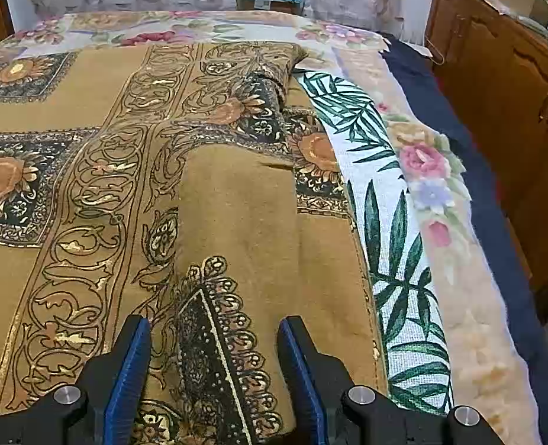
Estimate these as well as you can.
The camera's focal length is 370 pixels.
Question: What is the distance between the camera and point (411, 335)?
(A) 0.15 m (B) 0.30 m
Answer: A

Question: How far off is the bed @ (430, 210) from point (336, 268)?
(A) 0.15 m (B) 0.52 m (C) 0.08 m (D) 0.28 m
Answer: B

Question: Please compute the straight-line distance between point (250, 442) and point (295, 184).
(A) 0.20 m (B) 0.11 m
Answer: B

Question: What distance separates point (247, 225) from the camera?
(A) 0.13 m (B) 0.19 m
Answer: A

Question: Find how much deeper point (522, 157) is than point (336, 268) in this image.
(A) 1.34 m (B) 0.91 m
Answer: B

